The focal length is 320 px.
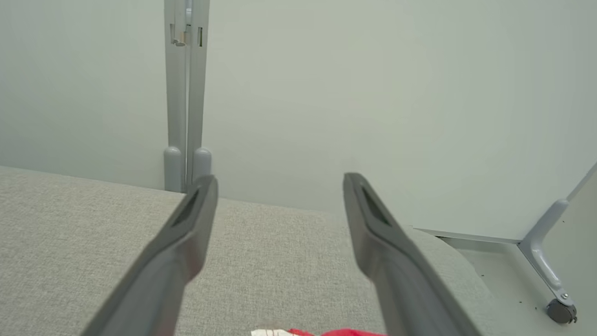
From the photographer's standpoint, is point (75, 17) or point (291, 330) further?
point (75, 17)

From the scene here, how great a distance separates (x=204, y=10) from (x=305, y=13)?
6.14 inches

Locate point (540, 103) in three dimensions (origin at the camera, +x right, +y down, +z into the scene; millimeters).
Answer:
(408, -110, 565)

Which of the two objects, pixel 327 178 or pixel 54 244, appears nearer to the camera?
pixel 54 244

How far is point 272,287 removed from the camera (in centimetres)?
31.3

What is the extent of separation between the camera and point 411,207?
2.203ft

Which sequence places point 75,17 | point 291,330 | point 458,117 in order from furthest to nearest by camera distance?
point 458,117, point 75,17, point 291,330

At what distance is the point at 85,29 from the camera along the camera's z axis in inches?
18.05

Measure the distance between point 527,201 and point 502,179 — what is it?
0.088m

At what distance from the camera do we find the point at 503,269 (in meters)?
1.036

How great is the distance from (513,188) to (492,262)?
50.8cm

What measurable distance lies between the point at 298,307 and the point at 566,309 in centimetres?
96.5

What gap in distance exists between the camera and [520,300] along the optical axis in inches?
37.39

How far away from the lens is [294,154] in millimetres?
610

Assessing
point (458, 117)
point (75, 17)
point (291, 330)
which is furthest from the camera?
point (458, 117)

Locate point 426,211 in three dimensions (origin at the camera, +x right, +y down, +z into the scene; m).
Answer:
(0.258, 0.089, 0.676)

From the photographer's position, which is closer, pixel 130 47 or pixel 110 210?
pixel 110 210

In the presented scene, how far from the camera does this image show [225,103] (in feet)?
1.811

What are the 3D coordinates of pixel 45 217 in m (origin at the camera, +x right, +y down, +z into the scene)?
(-0.266, 0.053, 0.308)

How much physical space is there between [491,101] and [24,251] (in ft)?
2.226

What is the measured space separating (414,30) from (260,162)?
0.345 m

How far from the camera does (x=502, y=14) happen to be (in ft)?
1.639

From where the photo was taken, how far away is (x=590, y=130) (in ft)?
1.929
